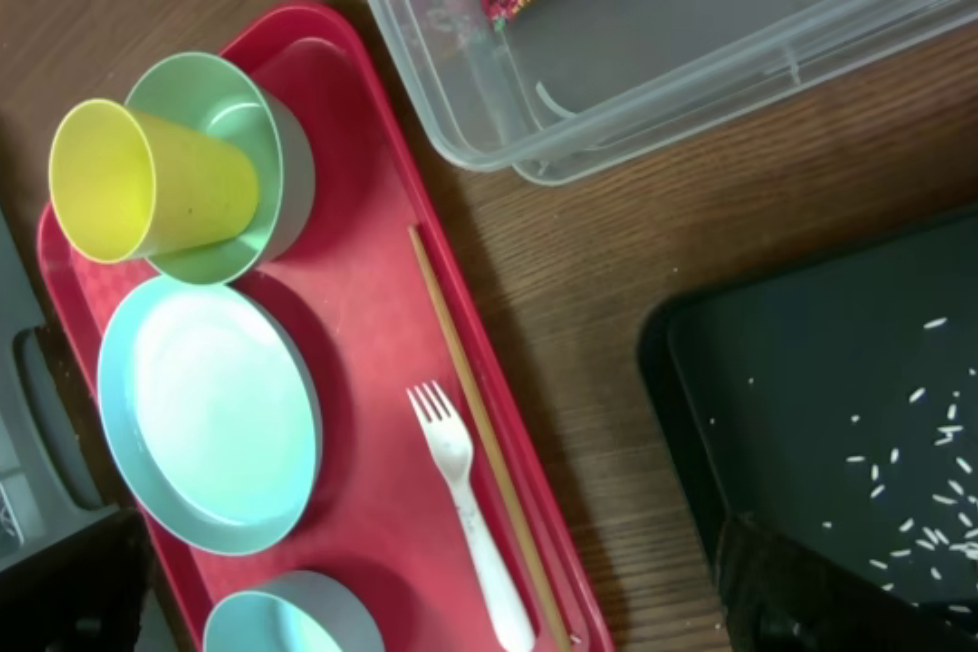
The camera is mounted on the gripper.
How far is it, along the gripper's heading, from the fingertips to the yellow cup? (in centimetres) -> approximately 19.2 centimetres
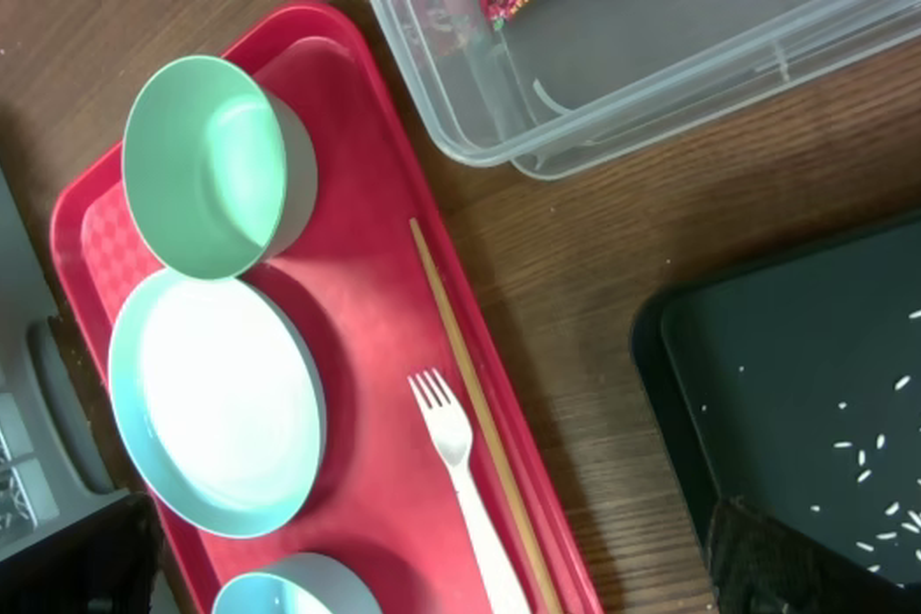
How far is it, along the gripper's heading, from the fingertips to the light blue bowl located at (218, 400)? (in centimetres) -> approximately 25.5 centimetres
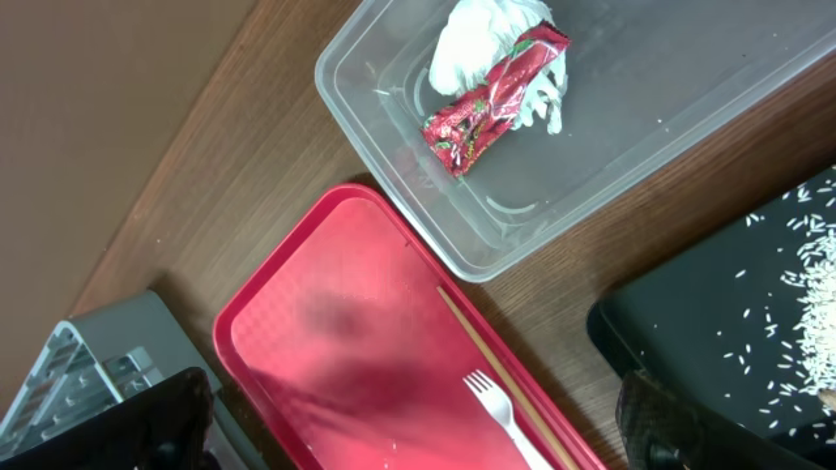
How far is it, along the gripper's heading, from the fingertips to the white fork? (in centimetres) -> approximately 21.4 centimetres
